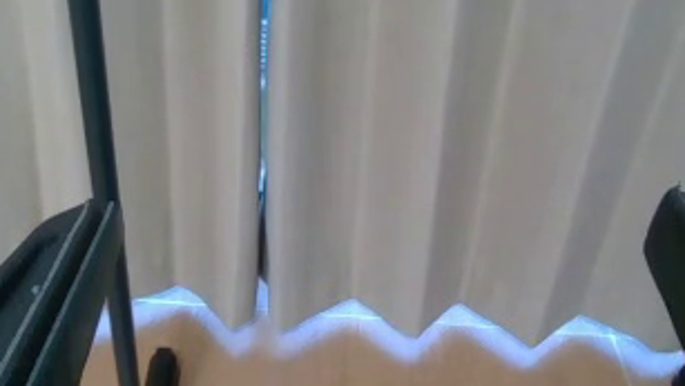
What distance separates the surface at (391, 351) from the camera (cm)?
about 108.9cm
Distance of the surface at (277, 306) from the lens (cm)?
about 105.0cm
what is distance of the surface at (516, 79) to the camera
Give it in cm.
about 89.1cm
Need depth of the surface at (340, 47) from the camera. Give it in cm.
about 86.5cm
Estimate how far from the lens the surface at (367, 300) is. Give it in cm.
about 108.9cm
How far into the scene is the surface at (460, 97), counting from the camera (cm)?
about 87.5cm
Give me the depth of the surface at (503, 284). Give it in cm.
about 105.1cm
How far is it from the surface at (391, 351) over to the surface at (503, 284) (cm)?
about 19.4cm
